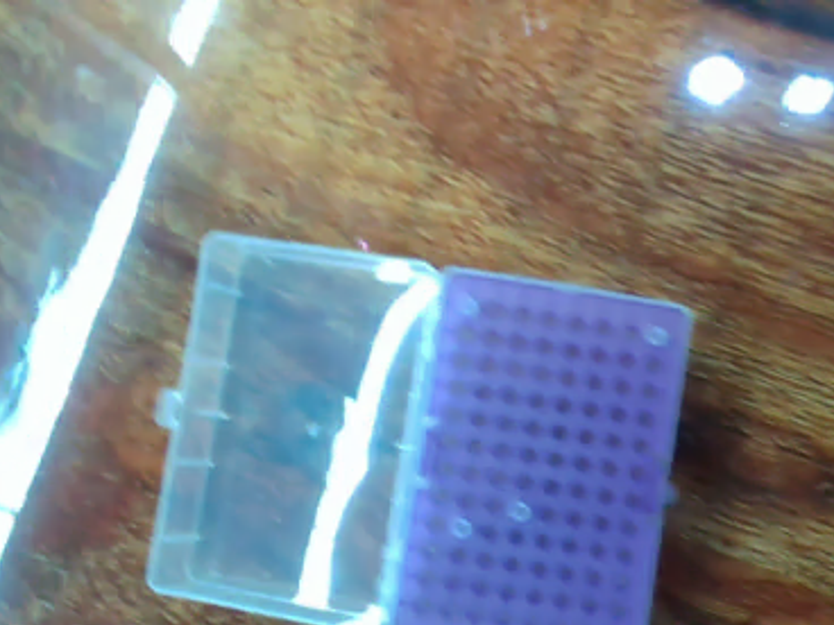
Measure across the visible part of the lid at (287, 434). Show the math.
True size ≈ 13.4 cm
Edge pixels: (252, 610), (324, 250)
Size in the image = √((324 − 252)² + (610 − 250)²) = 367 px
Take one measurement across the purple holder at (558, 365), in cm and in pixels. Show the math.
True size ≈ 8.0 cm
Edge pixels: (424, 454), (668, 492)
Size in the image = √((668 − 424)² + (492 − 454)²) = 247 px
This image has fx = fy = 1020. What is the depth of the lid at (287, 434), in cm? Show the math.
Distance = focal length × true size / size in the image = 1020 × 13.4 / 367 = 37.2 cm
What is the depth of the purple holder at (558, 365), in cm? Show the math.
Distance = focal length × true size / size in the image = 1020 × 8.0 / 247 = 33.0 cm
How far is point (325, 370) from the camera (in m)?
0.378
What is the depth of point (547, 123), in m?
0.383
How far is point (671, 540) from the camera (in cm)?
37.4
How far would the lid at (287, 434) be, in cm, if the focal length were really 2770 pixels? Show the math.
Distance = focal length × true size / size in the image = 2770 × 13.4 / 367 = 101.1 cm
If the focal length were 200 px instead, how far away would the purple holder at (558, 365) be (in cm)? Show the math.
Distance = focal length × true size / size in the image = 200 × 8.0 / 247 = 6.5 cm
